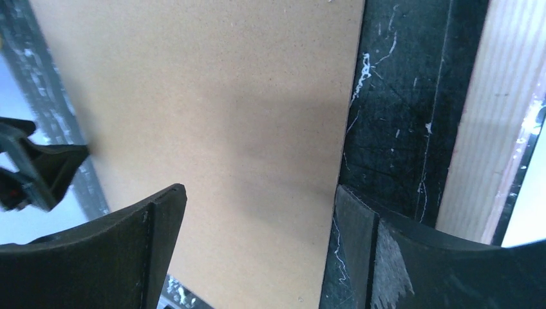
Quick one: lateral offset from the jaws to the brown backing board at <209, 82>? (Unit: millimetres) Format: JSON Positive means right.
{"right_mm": -31}
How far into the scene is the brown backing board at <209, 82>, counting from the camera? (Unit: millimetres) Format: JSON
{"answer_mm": 171}
